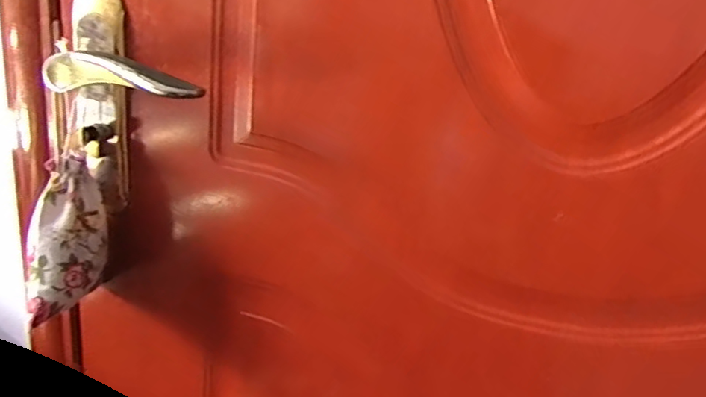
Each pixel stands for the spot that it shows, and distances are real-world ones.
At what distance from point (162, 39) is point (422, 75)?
205 mm

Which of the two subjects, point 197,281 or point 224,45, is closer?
point 224,45

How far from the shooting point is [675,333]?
36.9cm

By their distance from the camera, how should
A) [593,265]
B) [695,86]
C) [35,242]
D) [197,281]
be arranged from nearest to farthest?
1. [695,86]
2. [593,265]
3. [35,242]
4. [197,281]

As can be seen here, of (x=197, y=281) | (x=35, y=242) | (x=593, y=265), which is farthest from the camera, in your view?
(x=197, y=281)

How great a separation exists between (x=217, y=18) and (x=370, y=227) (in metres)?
0.194

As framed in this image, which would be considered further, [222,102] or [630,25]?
[222,102]

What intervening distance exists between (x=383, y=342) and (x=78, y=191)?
0.893 ft

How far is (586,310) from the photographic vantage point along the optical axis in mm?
381

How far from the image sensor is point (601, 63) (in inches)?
13.38

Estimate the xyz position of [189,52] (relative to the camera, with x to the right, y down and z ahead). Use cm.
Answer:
(-12.5, -11.1, 41.4)

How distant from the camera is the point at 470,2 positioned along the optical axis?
1.151ft

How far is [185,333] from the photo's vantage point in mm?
496

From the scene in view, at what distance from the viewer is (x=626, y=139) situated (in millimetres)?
345

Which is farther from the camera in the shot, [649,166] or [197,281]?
[197,281]

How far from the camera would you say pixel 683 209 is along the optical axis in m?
0.346

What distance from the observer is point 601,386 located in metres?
0.390

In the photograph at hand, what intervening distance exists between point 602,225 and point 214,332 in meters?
0.334

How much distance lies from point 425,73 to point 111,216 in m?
0.300

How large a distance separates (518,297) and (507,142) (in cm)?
11.4

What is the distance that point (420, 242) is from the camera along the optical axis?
404mm

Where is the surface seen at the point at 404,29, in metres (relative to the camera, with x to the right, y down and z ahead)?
(0.035, -0.115, 0.367)

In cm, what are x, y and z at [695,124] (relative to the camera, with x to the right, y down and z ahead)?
(21.1, -4.5, 33.3)
